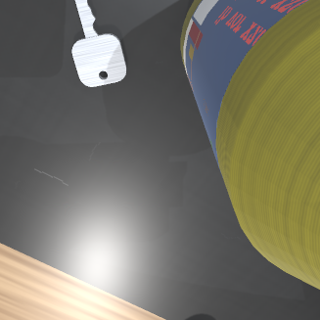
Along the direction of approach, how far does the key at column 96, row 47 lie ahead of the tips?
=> Something like 10 centimeters.
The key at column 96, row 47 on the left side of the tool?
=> Yes
